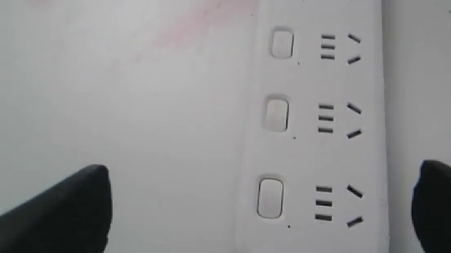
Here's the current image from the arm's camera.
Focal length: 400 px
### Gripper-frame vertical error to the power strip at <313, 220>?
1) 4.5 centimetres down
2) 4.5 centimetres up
1

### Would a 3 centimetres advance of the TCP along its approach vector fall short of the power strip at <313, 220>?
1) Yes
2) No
1

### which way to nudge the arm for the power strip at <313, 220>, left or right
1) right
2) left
1

